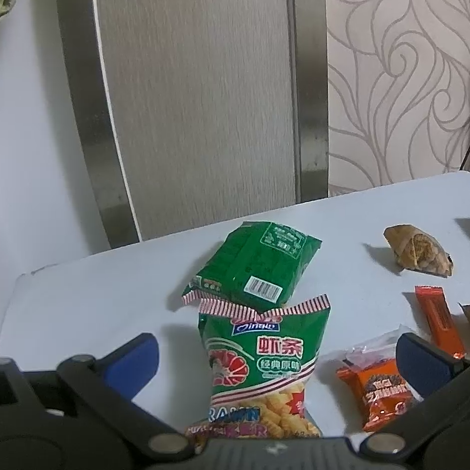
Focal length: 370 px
If the frame were rotated by two half-turns, where would the brown biscuit packet at (417,251) sit relative to the green snack packet at (259,264), left or right? right
Is the x-value of the green snack packet at (259,264) larger than that of the brown biscuit packet at (417,251) in the image? no
